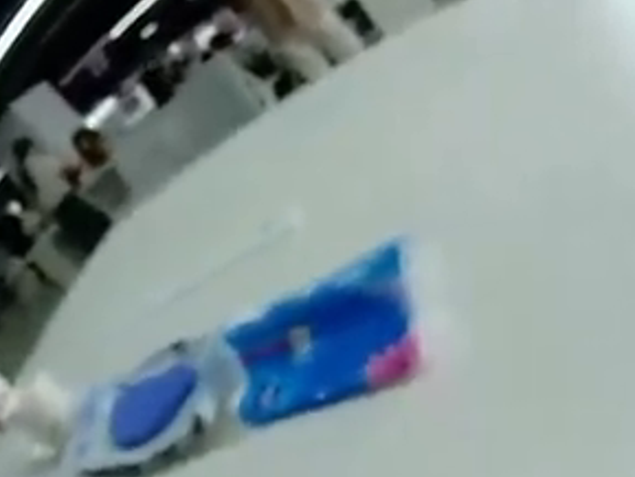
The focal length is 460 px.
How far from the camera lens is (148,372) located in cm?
40.1

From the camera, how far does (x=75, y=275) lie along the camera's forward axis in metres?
3.999

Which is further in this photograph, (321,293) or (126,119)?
(126,119)

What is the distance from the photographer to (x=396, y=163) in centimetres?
42.9

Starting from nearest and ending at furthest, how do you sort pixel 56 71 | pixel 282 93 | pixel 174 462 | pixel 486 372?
pixel 486 372 < pixel 174 462 < pixel 282 93 < pixel 56 71

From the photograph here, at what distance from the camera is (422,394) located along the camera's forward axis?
218 mm

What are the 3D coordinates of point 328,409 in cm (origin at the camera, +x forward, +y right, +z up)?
(24.7, 0.7, -9.5)

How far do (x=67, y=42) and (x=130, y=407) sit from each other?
533.4 centimetres

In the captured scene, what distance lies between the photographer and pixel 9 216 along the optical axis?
3994 mm

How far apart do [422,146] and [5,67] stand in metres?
5.349

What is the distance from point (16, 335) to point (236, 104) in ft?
13.660

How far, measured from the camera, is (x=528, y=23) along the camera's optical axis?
1.750 feet

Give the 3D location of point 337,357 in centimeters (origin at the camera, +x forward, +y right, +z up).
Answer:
(26.0, 1.2, -6.8)

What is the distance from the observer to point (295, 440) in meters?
0.243

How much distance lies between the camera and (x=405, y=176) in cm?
39.9

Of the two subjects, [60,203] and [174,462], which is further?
[60,203]

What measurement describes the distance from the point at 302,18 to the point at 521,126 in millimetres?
2412

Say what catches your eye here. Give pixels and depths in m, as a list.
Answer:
- packet [148, 403]: 0.348 m
